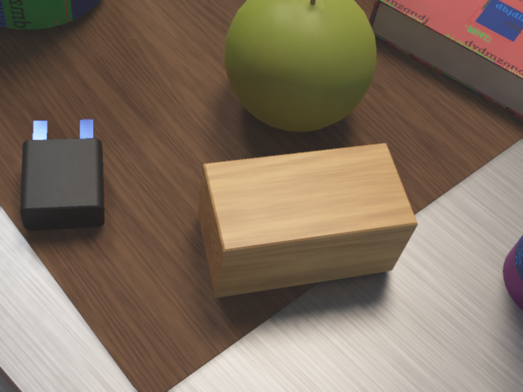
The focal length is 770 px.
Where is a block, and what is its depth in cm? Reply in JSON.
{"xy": [302, 218], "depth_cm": 32.5}
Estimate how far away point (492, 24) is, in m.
0.434
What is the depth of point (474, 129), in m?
0.424
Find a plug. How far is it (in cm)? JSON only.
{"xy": [62, 180], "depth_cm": 35.0}
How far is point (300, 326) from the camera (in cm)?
34.7
